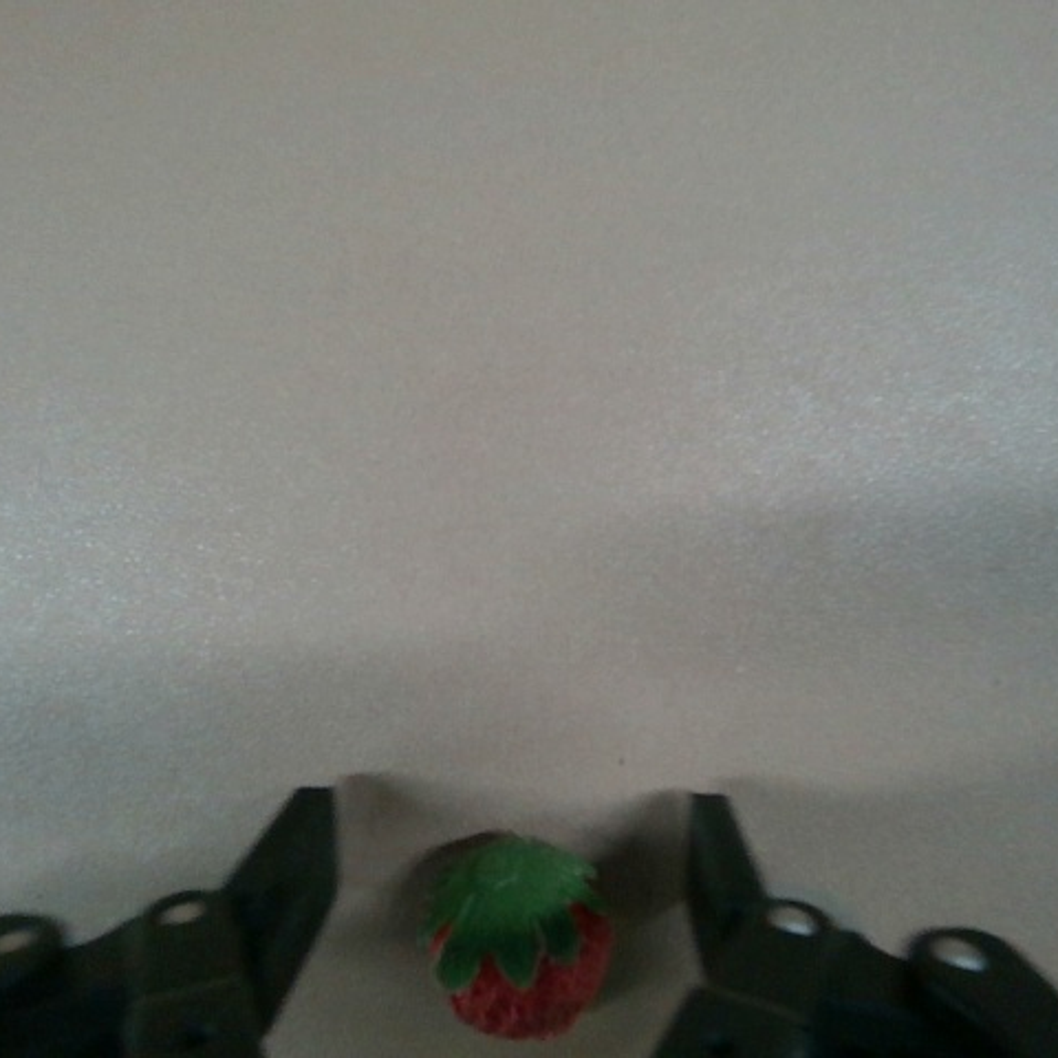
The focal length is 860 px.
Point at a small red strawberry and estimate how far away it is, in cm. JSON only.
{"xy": [516, 924], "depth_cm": 13.2}
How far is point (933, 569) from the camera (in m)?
0.158
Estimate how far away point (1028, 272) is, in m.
0.161
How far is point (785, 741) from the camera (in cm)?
15.6
